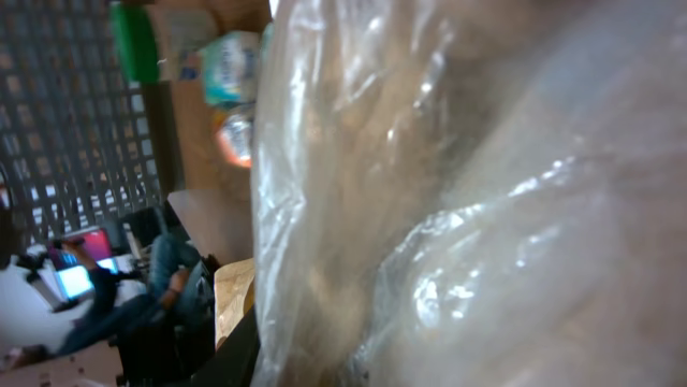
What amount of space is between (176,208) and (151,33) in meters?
0.557

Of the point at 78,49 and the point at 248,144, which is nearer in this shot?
the point at 248,144

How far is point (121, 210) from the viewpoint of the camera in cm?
57.8

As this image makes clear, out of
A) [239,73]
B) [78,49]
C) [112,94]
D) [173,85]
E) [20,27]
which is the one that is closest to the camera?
[239,73]

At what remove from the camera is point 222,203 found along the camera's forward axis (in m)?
0.473

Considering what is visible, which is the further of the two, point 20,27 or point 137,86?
point 137,86

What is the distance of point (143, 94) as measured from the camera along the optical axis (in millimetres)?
538

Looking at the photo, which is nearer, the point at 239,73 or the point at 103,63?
the point at 239,73

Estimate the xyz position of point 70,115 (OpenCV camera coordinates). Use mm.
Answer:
(-379, -107, 484)

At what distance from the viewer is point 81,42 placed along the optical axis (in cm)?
46.5

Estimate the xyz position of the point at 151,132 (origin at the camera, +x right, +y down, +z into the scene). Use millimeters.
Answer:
(-309, -97, 567)

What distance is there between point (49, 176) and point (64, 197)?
37mm

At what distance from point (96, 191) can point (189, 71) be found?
342 millimetres

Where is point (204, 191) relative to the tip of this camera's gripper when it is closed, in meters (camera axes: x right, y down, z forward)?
(-0.212, -0.035, 0.448)

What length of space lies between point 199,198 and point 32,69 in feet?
0.884

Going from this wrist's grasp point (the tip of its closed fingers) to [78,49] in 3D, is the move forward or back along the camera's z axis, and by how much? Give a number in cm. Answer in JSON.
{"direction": "forward", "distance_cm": 37.1}

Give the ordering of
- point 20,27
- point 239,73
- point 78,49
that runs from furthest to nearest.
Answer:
point 78,49 → point 20,27 → point 239,73

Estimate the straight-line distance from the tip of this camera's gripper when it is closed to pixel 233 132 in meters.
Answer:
0.208

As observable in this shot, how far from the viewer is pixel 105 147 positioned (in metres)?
0.528

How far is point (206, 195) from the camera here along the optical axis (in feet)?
1.756

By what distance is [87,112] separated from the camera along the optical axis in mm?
496

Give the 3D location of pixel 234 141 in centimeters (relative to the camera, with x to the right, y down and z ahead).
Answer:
(-8.3, -4.0, 27.3)

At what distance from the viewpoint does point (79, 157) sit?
0.510 meters

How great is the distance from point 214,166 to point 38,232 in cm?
29.5

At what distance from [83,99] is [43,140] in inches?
2.99

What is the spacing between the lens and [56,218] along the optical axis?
517 millimetres

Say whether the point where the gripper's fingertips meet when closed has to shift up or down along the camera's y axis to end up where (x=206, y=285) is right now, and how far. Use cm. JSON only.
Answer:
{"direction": "down", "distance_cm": 11.8}
